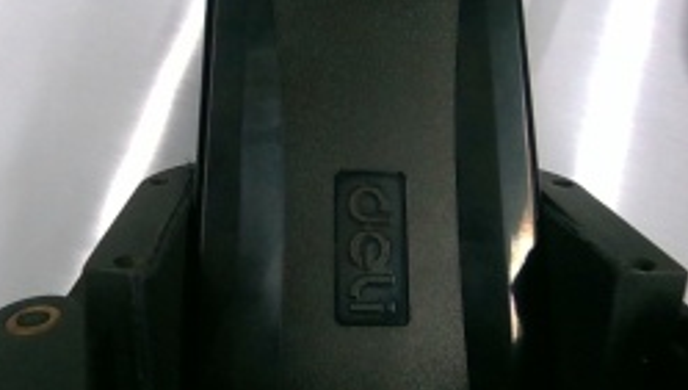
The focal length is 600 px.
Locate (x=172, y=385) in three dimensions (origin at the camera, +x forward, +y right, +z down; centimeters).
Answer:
(7.1, -2.1, 2.3)

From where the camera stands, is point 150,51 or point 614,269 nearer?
point 614,269

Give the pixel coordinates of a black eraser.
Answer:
[366,48]

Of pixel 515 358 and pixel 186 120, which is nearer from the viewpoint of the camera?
pixel 515 358

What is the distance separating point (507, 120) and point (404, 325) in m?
0.031

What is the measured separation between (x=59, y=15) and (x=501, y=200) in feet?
0.325

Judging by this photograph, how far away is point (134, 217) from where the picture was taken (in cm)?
7.5

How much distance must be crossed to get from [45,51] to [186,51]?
0.099 ft

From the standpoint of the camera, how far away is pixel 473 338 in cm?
7.7

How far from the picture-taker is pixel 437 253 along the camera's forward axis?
0.078m

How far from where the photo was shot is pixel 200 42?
0.398ft

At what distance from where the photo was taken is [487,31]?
3.32 inches

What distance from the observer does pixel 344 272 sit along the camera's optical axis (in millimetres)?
77

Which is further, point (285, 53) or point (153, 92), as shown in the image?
point (153, 92)

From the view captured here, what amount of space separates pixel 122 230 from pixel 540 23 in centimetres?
9.3

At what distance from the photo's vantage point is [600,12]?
12.4 centimetres

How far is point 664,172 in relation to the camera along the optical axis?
0.118 m

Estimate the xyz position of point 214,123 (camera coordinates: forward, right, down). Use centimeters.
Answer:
(7.8, -1.7, -1.0)
